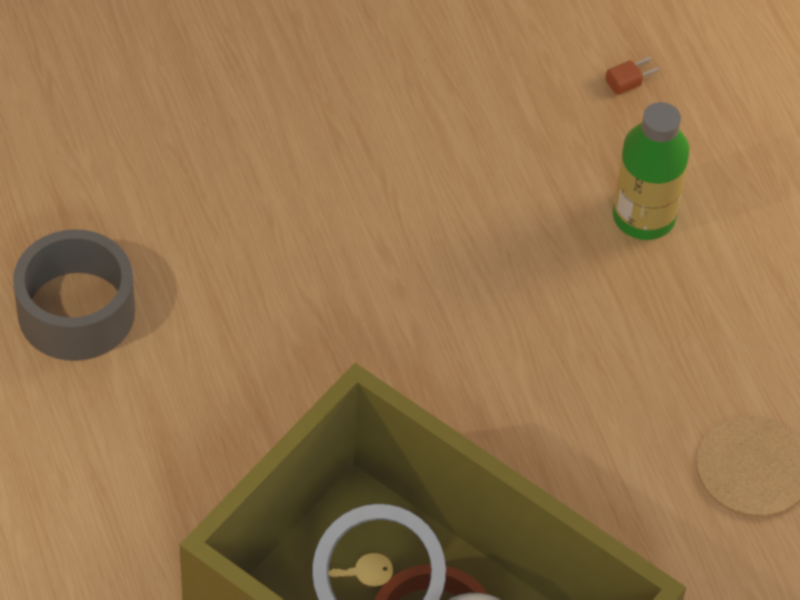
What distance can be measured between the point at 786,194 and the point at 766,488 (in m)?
0.290

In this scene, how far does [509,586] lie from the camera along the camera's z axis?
2.132m

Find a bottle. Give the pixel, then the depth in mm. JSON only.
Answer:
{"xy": [651, 174], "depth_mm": 2250}

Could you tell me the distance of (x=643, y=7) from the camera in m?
2.465

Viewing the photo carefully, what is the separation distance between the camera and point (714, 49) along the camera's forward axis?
8.010 ft

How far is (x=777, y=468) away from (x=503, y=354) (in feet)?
0.771

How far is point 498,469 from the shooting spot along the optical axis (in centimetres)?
205.3

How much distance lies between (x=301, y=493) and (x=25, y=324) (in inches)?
10.76

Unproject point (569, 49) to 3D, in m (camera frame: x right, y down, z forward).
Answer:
(0.146, -0.215, 2.436)

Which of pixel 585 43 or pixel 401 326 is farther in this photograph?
pixel 585 43

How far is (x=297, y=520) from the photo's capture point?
215.1 cm

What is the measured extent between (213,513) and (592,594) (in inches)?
11.28

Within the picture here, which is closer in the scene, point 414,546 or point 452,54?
point 414,546

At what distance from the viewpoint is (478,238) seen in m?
2.318

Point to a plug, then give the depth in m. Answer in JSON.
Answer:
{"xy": [627, 76], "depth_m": 2.400}

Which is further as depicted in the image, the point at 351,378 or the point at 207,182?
the point at 207,182

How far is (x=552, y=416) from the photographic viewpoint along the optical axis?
2223 mm

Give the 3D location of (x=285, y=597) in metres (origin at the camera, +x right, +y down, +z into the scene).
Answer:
(-0.086, 0.223, 2.120)

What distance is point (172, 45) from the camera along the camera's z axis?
242.2cm
